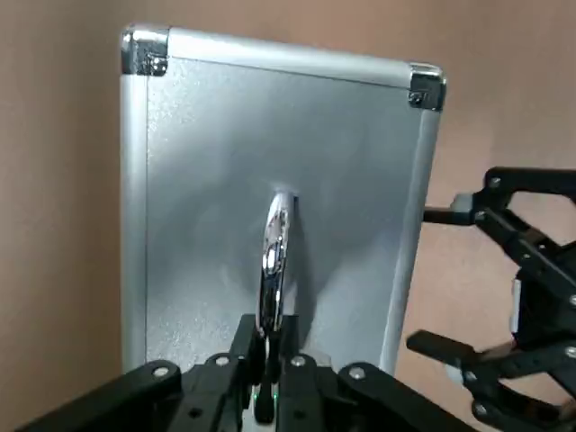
> How much distance separates the camera from point (501, 347)?
Options: 10.3 centimeters | 2.5 centimeters | 21.0 centimeters | 5.0 centimeters
21.0 centimeters
> For this photo, is the handle at (274, 247) or point (409, 70) closer to the camera?
Options: the handle at (274, 247) | point (409, 70)
the handle at (274, 247)
> I need to know which of point (526, 240) and point (445, 108) is farther from the camera.
Options: point (526, 240) | point (445, 108)
point (445, 108)
> From the camera, how far is point (208, 330)?
Options: 27.6 centimeters | 17.6 centimeters
17.6 centimeters
> how far is it point (526, 240) to the handle at (274, 247)
Options: 7.9 centimeters | 14.9 centimeters
14.9 centimeters
> Work out how far point (354, 312) is from the camera's viewpoint.
Options: 35.4 centimeters | 18.2 centimeters
18.2 centimeters
> From this vantage point, how far off is point (170, 319)?
Options: 10.7 centimeters | 17.2 centimeters
17.2 centimeters
> So how far is point (445, 108) from point (208, 330)?
Options: 29.6 centimeters | 19.7 centimeters
29.6 centimeters
